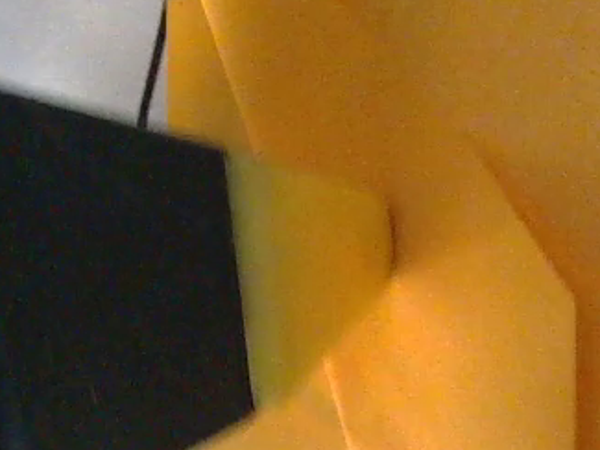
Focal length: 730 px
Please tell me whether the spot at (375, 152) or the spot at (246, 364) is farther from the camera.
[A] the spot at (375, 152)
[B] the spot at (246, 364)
A
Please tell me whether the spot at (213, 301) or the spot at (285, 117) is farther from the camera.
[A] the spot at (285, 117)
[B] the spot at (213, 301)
A
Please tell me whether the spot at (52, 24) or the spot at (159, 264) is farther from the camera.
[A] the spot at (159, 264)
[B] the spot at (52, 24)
B
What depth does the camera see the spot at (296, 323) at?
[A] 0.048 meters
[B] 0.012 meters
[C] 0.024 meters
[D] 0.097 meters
D
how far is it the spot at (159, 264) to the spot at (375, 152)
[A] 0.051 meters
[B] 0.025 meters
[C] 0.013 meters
A
